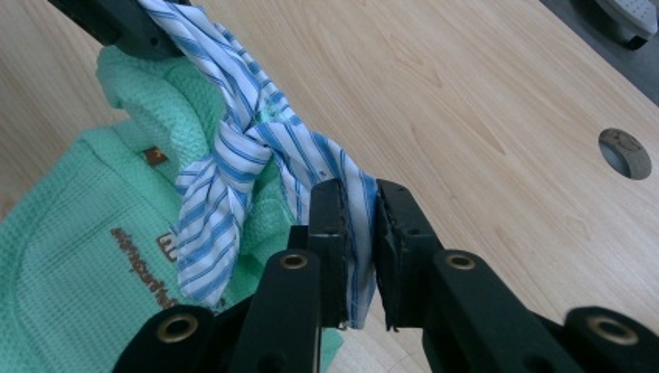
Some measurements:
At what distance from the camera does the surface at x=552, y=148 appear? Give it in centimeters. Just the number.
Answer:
26.4
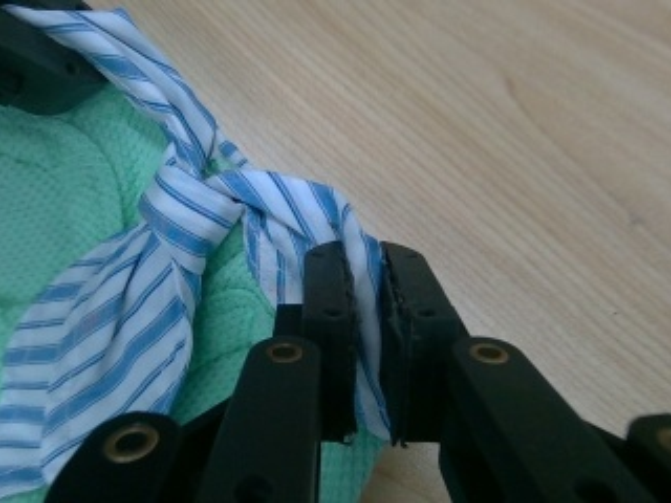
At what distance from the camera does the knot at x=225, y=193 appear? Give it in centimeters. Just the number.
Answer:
9.4
